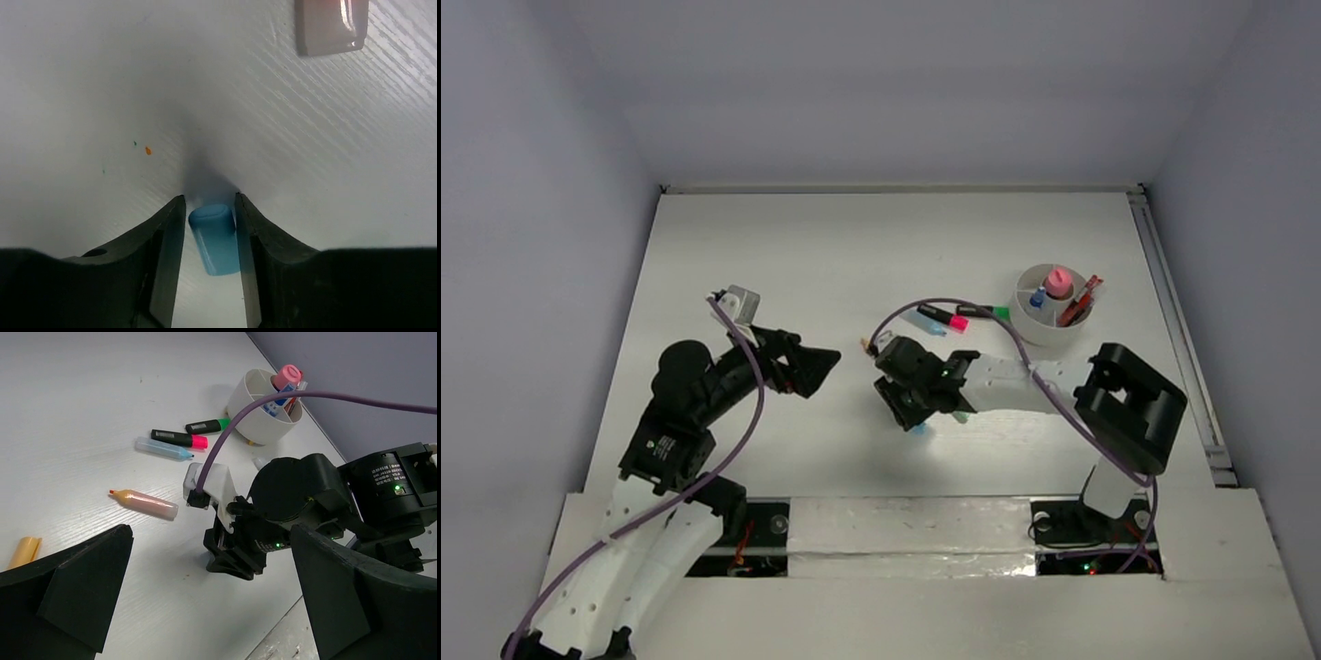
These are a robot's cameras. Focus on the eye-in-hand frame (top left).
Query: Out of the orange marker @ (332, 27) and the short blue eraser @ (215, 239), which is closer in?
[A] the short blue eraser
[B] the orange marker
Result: B
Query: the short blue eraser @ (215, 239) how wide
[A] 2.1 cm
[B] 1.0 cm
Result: A
